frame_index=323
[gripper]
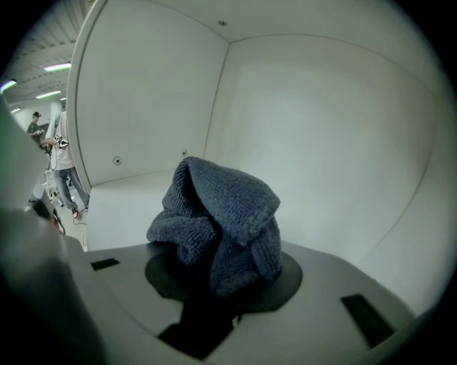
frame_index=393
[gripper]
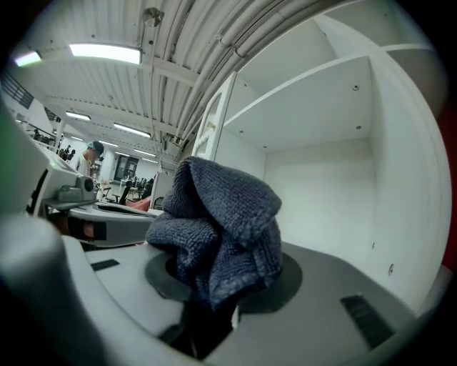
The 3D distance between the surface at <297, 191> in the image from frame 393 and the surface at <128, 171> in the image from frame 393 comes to 524.4 cm.
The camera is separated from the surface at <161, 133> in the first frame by 16.7 cm.
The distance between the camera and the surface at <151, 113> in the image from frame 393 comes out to 208.9 cm.
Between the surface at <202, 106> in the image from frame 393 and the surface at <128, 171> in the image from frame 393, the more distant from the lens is the surface at <128, 171> in the image from frame 393.
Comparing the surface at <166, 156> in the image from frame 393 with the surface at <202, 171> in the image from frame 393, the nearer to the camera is the surface at <202, 171> in the image from frame 393.
